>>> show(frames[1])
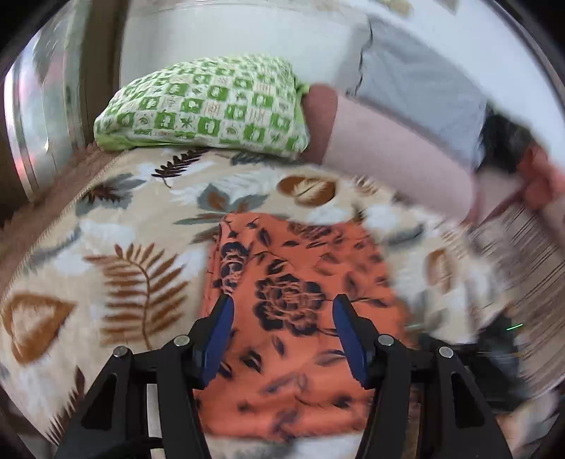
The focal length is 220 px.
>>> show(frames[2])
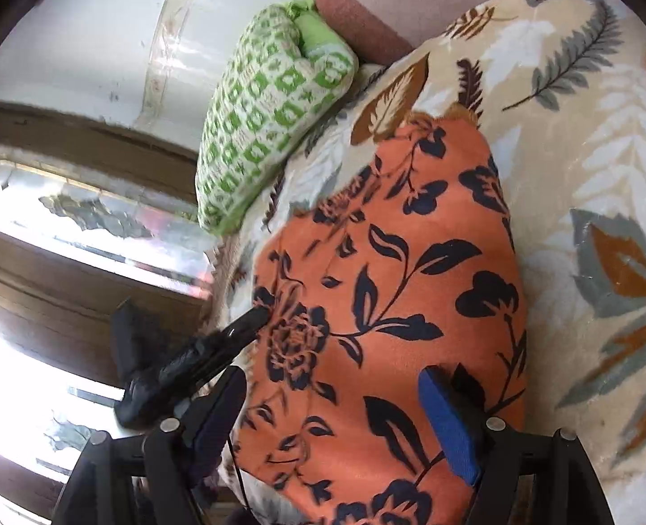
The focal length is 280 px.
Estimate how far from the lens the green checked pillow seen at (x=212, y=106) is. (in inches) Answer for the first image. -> Approx. 14.5in
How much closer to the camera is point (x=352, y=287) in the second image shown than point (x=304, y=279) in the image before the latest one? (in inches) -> 2.8in
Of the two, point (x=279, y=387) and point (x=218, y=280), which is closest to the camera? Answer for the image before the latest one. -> Point (x=279, y=387)
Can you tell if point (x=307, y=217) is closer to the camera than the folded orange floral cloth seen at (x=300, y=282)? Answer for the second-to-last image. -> No
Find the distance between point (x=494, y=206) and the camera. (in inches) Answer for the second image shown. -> Approx. 4.6in
